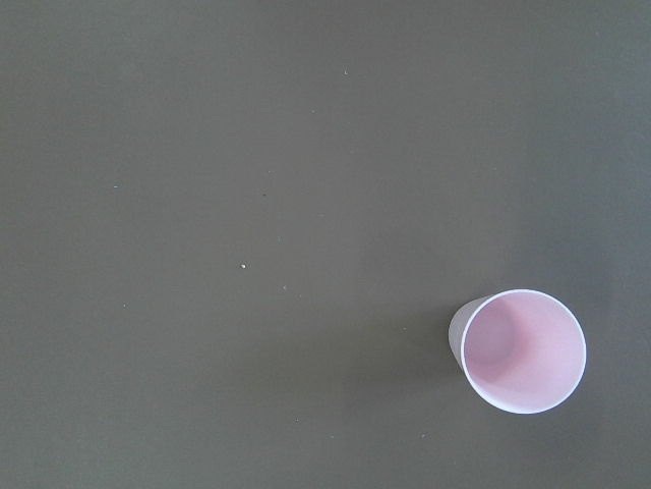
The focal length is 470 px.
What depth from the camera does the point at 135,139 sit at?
0.390m

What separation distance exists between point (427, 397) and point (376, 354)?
0.172 feet

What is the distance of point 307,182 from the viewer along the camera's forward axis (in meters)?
0.384

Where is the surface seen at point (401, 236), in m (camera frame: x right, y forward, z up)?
(0.060, 0.379, 0.008)

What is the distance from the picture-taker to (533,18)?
0.387 m

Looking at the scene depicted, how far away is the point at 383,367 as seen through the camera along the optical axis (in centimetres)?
37.5

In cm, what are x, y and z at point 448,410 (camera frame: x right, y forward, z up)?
(9.6, 37.2, -12.8)

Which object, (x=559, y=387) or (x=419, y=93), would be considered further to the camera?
(x=419, y=93)

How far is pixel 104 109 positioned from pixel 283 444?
1.015 feet

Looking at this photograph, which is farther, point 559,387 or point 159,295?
point 159,295

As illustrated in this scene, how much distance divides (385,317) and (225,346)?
0.130 meters

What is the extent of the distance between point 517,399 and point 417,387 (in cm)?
7.5

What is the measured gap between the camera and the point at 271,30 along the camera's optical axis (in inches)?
15.43

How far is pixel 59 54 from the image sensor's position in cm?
39.6

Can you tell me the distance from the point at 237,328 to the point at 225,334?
1.1cm

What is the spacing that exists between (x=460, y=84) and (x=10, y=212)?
0.384 meters

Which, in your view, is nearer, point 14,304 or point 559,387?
point 559,387

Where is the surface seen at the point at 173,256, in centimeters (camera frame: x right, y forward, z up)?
(-12.4, 38.4, -0.7)

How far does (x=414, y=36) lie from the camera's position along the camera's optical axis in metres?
0.388

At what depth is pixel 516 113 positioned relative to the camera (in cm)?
38.3

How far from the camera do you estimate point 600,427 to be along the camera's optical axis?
1.210 feet
